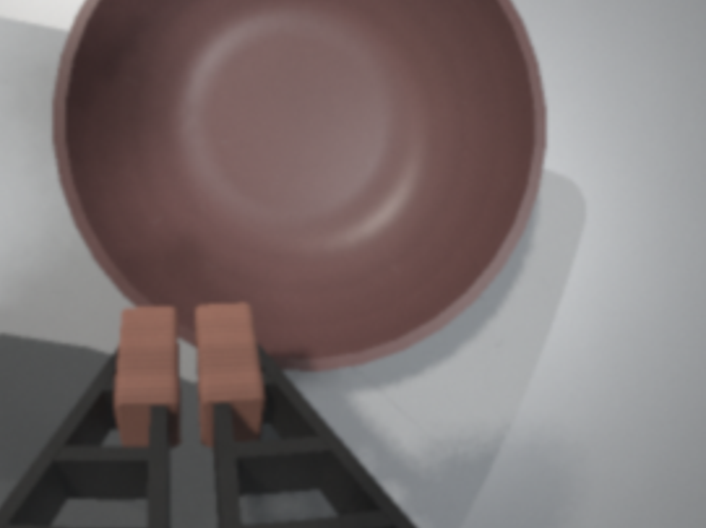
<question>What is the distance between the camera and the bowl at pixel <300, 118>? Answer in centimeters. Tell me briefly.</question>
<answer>Looking through the camera, the bowl at pixel <300, 118> is about 14.6 centimeters away.</answer>
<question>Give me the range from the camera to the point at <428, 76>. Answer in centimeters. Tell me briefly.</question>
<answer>The point at <428, 76> sits 14.5 centimeters from the camera.</answer>
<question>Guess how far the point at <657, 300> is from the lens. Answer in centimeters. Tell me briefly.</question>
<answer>The point at <657, 300> is at a depth of 17.5 centimeters.</answer>
